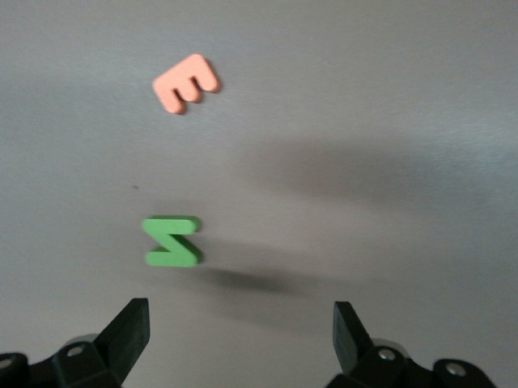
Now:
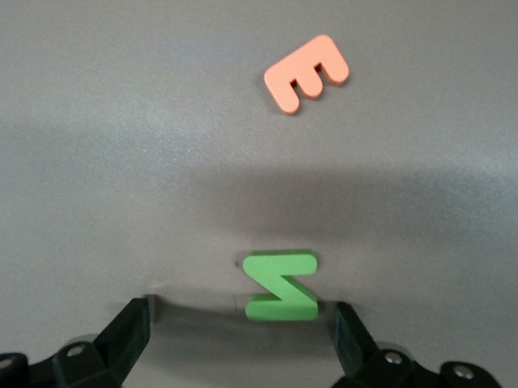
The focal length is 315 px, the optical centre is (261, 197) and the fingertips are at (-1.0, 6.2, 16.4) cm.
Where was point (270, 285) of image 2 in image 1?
[161, 241]
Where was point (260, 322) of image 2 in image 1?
[155, 266]
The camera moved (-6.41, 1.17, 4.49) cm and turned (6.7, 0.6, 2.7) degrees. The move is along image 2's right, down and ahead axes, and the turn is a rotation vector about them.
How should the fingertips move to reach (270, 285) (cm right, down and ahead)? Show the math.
Match in image 1: (161, 241)
Lens distortion: small
Corrected for the turn = (161, 241) rotated by (-6.7, -0.6, -2.7) degrees = (158, 284)
Disparity in x = 158 − 270 = -112 px
Pixels from centre = 158 − 261 = -103 px
Depth = (focal length × move right − pixels from centre × move ahead) / disparity = (315 × (-6.41) − (-103) × 4.49) / (-112) = (-2019.15 − (-462.47)) / (-112) = -1556.68 / (-112) = 13.9 cm
Right of the camera = (x − centre x) × depth / focal length = (270 − 261) × 13.9 / 315 = 0.4 cm
Down from the camera = (y − centre y) × depth / focal length = (285 − 197) × 13.9 / 315 = 3.9 cm
From the fingertips = (right, down, depth) − fingertips = (0.4, 3.9, 13.9) − (-1.0, 6.2, 16.4) = (1.4, -2.3, -2.5) cm
Between the fingers? no
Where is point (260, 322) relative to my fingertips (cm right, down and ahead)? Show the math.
Match in image 1: (155, 266)
Lens distortion: small
Corrected for the turn = (155, 266) rotated by (-6.7, -0.6, -2.7) degrees = (152, 311)
Disparity in x = 152 − 260 = -108 px
Pixels from centre = 152 − 261 = -109 px
Depth = (focal length × move right − pixels from centre × move ahead) / disparity = (315 × (-6.41) − (-109) × 4.49) / (-108) = (-2019.15 − (-489.41)) / (-108) = -1529.74 / (-108) = 14.2 cm
Right of the camera = (x − centre x) × depth / focal length = (260 − 261) × 14.2 / 315 = 0.0 cm
Down from the camera = (y − centre y) × depth / focal length = (322 − 197) × 14.2 / 315 = 5.6 cm
From the fingertips = (right, down, depth) − fingertips = (0.0, 5.6, 14.2) − (-1.0, 6.2, 16.4) = (1.0, -0.6, -2.2) cm
Between the fingers? yes
